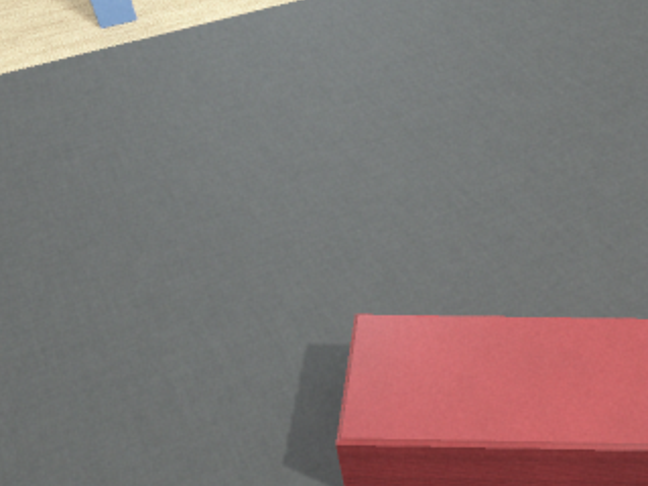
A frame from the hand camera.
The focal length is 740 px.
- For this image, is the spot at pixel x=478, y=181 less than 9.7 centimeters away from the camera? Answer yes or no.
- no
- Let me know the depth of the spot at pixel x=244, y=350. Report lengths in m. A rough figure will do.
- 0.19 meters
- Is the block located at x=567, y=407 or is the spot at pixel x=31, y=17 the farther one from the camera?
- the spot at pixel x=31, y=17
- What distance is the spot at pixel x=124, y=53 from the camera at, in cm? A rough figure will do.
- 31 centimeters
